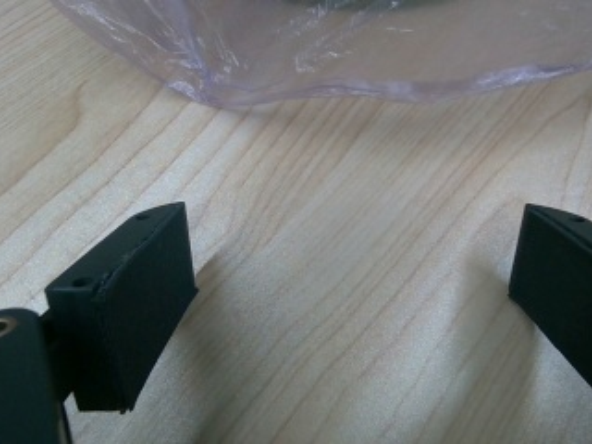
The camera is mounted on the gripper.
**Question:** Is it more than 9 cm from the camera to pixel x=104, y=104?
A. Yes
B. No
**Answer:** A

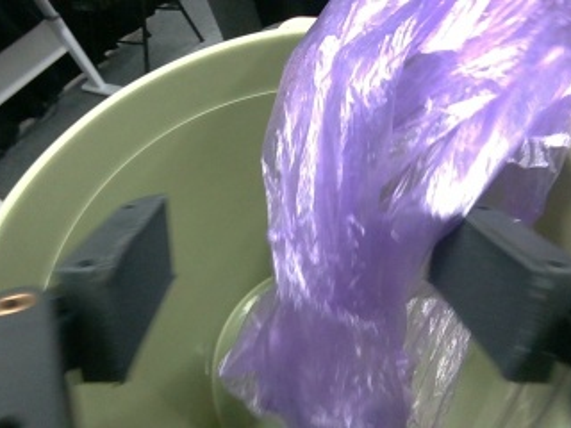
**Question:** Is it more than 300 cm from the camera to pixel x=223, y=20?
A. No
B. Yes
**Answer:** A

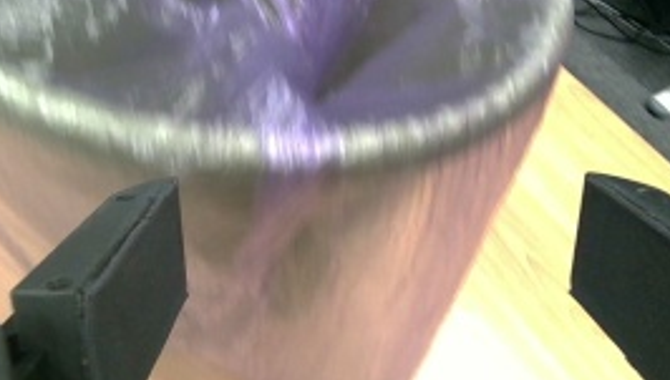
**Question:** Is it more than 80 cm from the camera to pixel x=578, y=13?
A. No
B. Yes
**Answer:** B

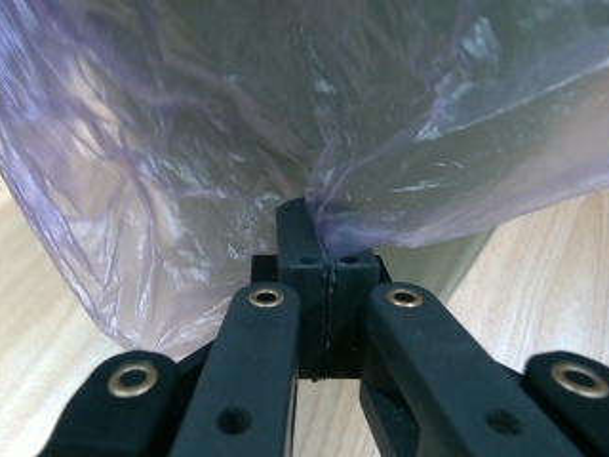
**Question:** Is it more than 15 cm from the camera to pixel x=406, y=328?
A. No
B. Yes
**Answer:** A

